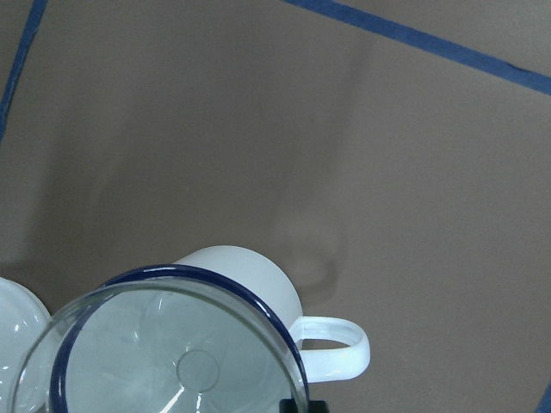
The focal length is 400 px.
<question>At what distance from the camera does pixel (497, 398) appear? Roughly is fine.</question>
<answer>0.25 m</answer>
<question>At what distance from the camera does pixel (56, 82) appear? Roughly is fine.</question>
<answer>0.27 m</answer>
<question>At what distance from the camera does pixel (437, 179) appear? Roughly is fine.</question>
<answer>0.24 m</answer>
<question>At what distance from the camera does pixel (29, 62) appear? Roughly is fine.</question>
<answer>0.27 m</answer>
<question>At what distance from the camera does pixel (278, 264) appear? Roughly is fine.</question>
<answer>0.26 m</answer>
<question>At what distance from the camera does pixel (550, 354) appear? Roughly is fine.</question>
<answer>0.24 m</answer>
